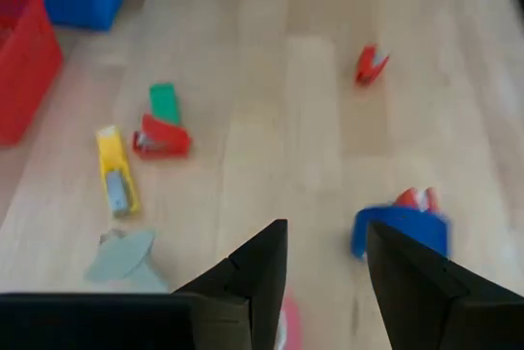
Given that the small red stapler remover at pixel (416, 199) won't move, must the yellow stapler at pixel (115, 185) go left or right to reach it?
right

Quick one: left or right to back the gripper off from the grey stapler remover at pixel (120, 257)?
right

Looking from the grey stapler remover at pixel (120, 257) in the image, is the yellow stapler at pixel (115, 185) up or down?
up

